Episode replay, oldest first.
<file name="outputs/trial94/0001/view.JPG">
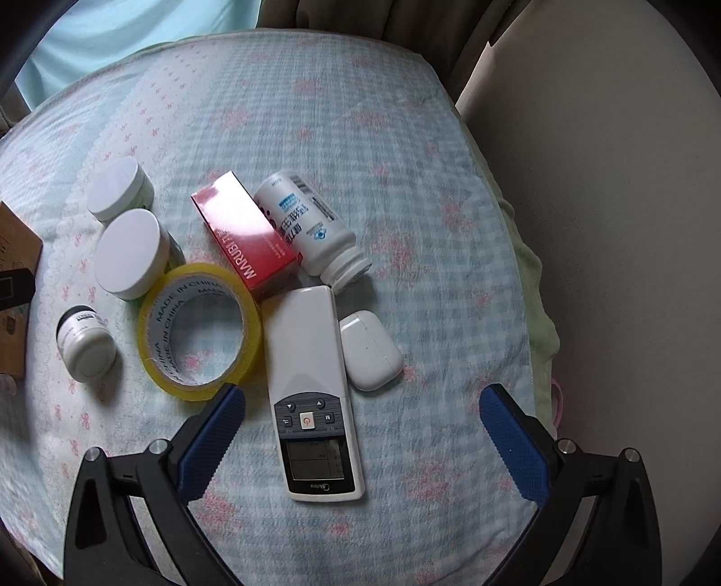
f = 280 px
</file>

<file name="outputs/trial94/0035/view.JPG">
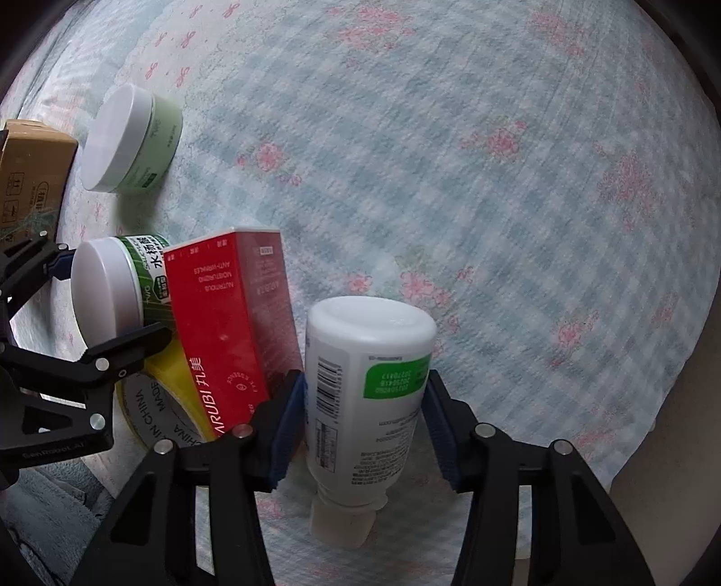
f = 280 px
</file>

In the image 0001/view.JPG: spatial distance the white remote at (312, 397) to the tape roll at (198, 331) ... 11.4 centimetres
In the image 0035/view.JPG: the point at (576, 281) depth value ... 10.2 centimetres
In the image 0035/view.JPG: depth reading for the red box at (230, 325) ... 8.6 centimetres
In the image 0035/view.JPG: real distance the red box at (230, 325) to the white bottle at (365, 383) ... 4.9 centimetres
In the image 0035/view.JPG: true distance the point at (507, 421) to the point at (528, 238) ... 9.2 centimetres
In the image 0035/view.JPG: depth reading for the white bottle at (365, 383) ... 8.2 centimetres
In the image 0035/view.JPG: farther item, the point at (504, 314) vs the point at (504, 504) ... The point at (504, 314)
